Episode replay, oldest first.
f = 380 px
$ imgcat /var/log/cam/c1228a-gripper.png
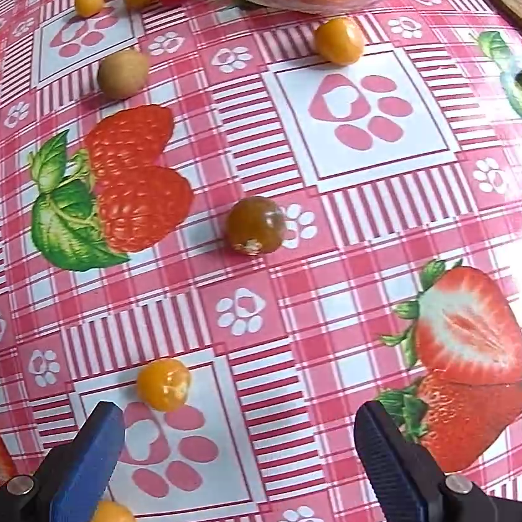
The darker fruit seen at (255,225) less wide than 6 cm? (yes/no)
yes
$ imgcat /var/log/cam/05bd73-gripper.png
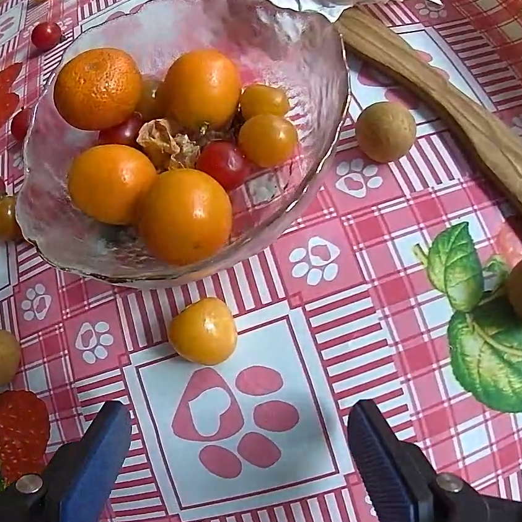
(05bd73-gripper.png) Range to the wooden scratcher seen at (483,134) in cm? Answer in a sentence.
The z-distance from the camera to the wooden scratcher seen at (483,134) is 13 cm.
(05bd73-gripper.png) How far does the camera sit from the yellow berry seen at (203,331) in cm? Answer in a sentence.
The image puts the yellow berry seen at (203,331) at a depth of 13 cm.
